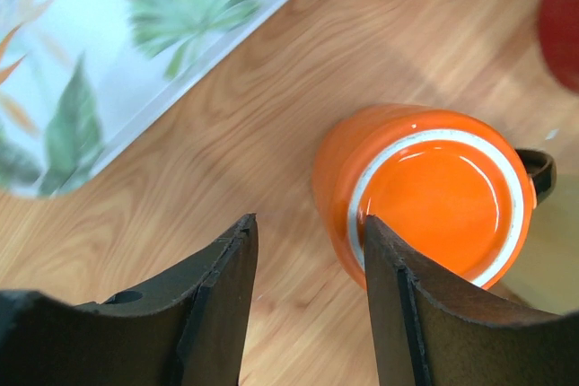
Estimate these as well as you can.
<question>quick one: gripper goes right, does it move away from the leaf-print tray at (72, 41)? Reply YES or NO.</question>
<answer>YES.</answer>
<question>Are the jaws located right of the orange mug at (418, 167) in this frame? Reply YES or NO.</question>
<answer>NO.</answer>
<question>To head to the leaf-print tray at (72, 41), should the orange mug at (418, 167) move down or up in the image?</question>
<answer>Up.</answer>
